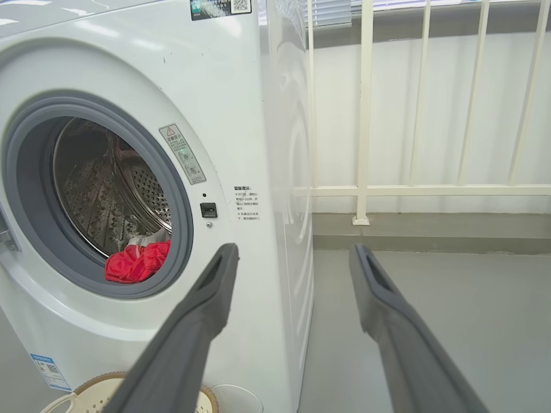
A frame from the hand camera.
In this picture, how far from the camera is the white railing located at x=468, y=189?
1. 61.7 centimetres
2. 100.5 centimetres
2
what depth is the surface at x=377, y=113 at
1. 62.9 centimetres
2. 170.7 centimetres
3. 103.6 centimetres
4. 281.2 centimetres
3
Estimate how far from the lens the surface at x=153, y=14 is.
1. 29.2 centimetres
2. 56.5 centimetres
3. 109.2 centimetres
1
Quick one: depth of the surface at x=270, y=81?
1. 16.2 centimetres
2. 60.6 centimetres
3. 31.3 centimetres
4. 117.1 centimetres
3
